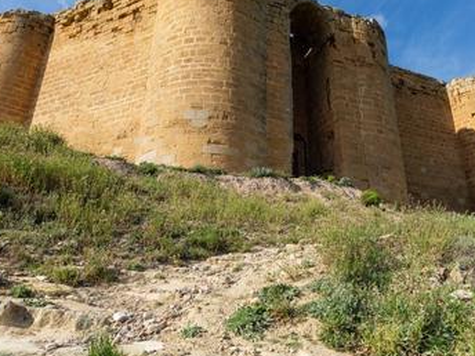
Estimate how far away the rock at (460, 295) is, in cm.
321.2
